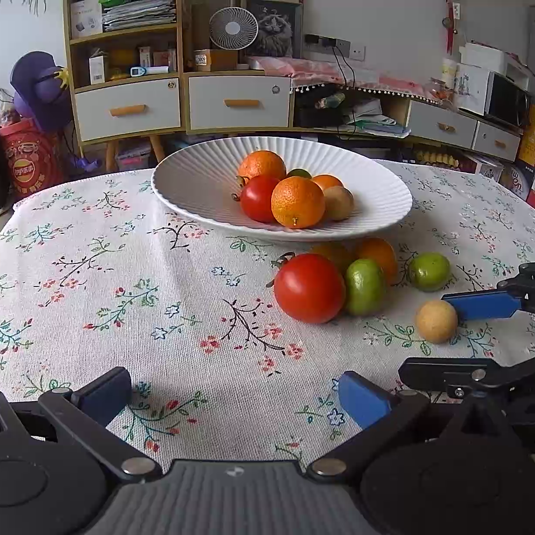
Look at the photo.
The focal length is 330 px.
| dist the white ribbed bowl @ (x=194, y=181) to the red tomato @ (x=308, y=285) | 14.7 cm |
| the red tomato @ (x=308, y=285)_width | 3.7 cm |
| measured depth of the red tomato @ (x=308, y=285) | 15.9 cm |
